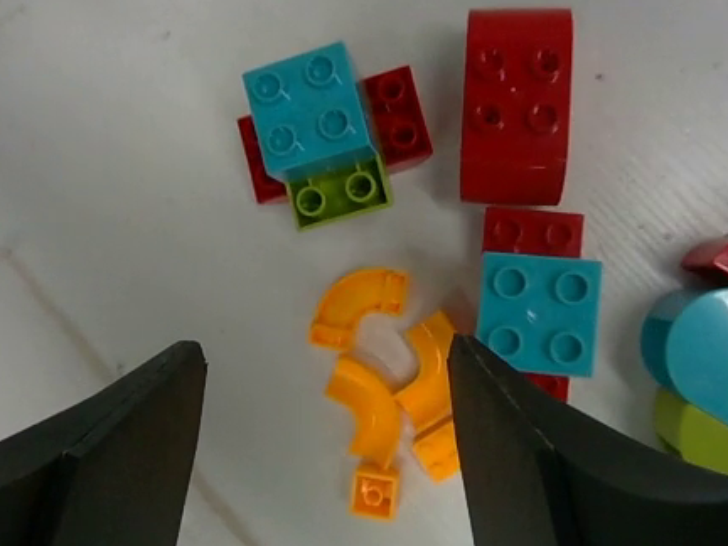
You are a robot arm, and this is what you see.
Q1. Of the two, the red brick at (516, 95) and the spot at (590, 78), which one is farther back?
A1. the spot at (590, 78)

Q2. What is the distance between the camera and the spot at (324, 381), in inches? Roughly is fine. Don't use digits.
A2. ten inches

Q3. Is distance camera to the teal brick at (309, 115) smaller than 10 inches? (yes/no)
A3. yes

Q4. Is it more than 9.8 inches from the camera to the teal square at (540, 310)? (yes/no)
A4. no

Q5. The spot at (248, 123) vs the spot at (31, 519): is the first one nearer the camera? (yes/no)
A5. no

Q6. camera distance: the spot at (346, 400) less than the spot at (341, 112)? (yes/no)
A6. no

Q7. How far from the camera would you say the spot at (609, 240) is, in inches? Roughly is fine. Don't use digits.
A7. nine inches

